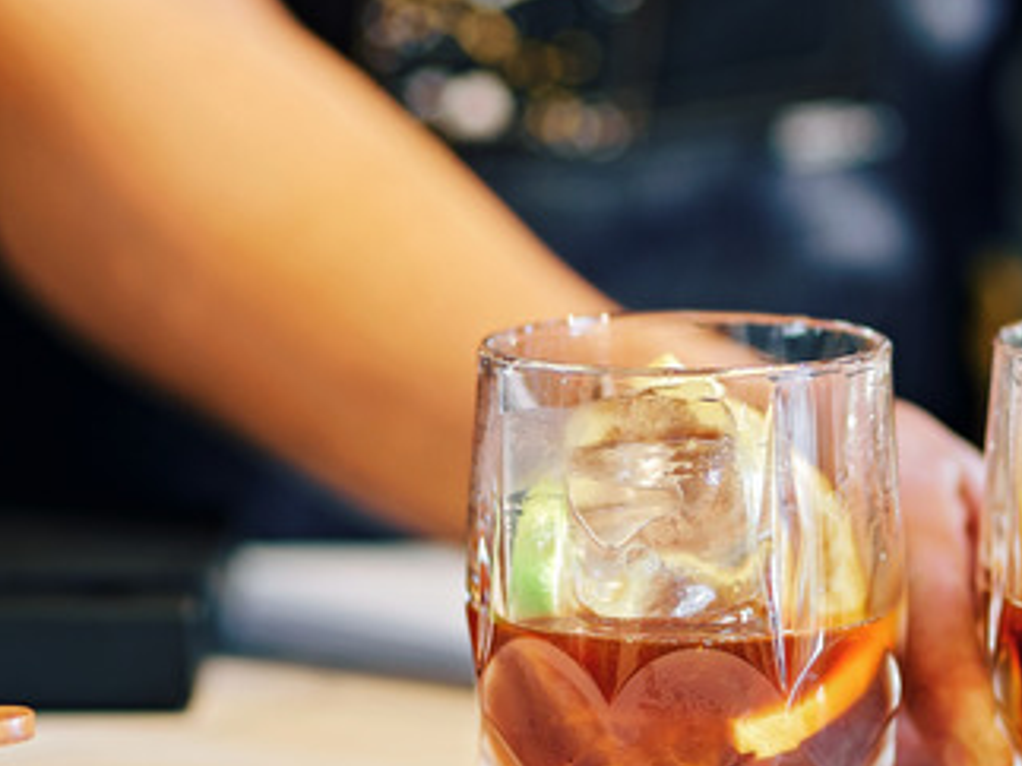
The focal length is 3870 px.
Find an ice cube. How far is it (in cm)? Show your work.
Location: (662, 508)
Opposite edges: (650, 390), (675, 615)
Size in pixels = sqrt((675 - 650)^2 + (615 - 390)^2) = 226 px
True size: about 4.0 cm
Depth = focal length * true size / size in pixels = 3870 * 4.0 / 226 = 68.5 cm
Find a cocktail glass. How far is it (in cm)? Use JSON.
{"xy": [685, 593], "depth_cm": 67.5}
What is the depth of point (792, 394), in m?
0.675
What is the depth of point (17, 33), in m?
0.907
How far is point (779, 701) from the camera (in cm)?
67.3
